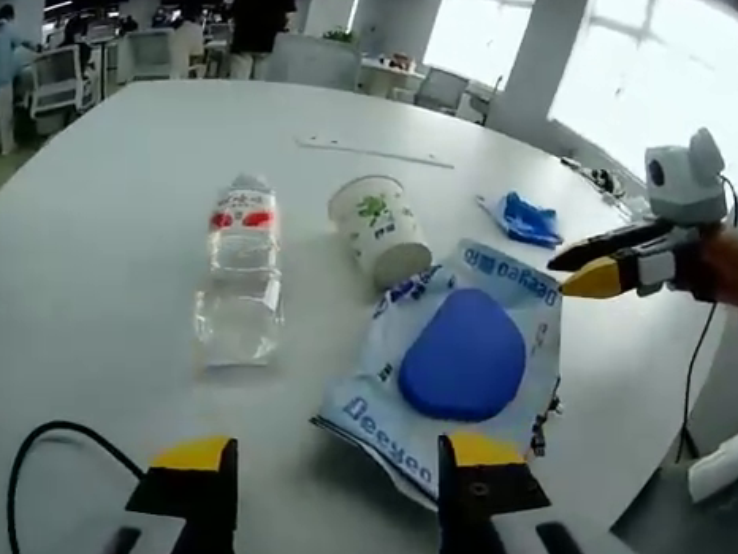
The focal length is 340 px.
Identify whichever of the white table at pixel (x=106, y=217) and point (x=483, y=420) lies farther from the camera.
The white table at pixel (x=106, y=217) is farther.

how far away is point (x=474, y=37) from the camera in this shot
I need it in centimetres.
303.8 centimetres.

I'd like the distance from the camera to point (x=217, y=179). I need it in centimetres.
About 34.0 centimetres from the camera.

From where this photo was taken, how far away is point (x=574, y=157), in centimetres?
It's 222.0 centimetres away.

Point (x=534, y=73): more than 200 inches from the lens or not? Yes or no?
No

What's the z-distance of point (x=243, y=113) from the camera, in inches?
Approximately 21.9 inches.

